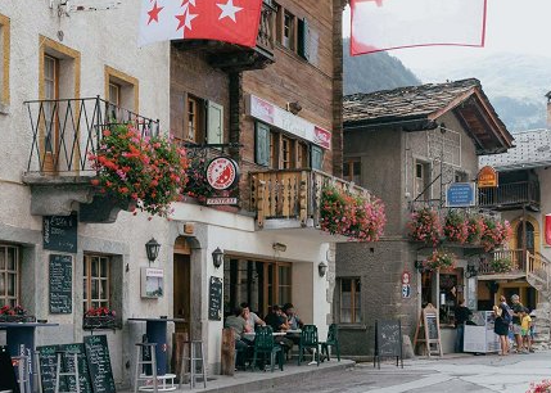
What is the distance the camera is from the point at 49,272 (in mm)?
14378

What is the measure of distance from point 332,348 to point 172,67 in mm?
12518

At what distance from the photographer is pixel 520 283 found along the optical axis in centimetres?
3944

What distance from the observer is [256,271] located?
23.0 meters

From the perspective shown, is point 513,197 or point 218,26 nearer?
point 218,26

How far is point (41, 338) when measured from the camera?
14.2m

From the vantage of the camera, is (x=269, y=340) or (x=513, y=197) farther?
(x=513, y=197)

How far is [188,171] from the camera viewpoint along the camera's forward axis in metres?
18.7

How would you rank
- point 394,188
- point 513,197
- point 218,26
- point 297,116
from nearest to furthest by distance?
point 218,26, point 297,116, point 394,188, point 513,197

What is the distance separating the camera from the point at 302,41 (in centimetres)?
2416

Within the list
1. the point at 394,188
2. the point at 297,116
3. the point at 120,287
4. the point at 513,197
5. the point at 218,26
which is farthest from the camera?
the point at 513,197

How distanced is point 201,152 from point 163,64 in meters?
1.92

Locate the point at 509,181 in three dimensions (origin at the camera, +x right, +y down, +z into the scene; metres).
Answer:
(9.69, -0.61, 41.89)

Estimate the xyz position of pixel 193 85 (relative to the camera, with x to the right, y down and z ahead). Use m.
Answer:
(-1.54, -2.08, 19.26)

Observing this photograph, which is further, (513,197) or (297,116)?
(513,197)

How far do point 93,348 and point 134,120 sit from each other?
373 centimetres

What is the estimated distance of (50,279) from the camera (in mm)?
14369

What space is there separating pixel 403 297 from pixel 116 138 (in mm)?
16602

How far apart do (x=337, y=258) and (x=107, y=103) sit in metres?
16.6

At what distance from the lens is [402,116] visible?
29.0 m

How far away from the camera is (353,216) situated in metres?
22.6

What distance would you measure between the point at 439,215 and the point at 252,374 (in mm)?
12165

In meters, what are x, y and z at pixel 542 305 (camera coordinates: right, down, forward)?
(9.65, 3.93, 36.46)
